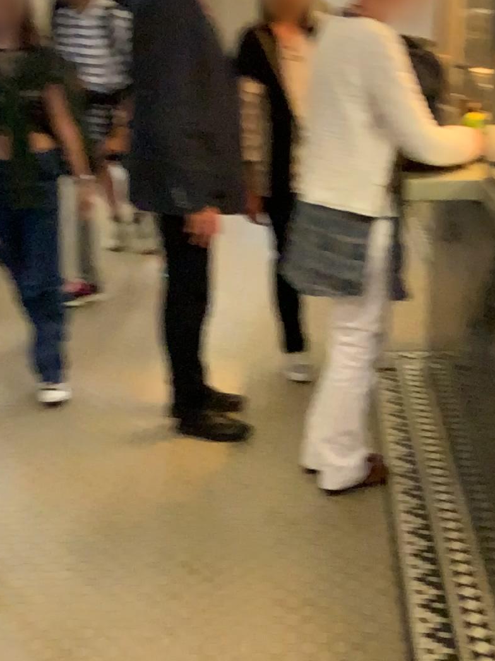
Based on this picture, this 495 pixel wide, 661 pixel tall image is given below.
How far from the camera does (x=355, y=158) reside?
274 cm

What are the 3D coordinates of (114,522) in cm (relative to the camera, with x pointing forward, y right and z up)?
(303, -40, -58)

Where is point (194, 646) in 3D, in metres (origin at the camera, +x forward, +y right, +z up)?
(2.43, -0.13, -0.78)

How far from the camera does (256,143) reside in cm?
374

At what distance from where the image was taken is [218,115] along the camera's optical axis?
3.28 m

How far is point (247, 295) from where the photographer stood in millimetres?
4770

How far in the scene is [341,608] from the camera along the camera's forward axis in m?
2.55

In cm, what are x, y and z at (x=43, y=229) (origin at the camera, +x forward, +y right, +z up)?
(404, -79, 39)

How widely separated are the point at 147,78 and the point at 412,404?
1.50 m

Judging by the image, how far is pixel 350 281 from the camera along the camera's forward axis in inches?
111

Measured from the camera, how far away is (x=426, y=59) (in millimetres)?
2862

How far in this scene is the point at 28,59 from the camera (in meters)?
4.05

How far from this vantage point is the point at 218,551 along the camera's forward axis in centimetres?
285

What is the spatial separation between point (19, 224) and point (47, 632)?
6.40 ft
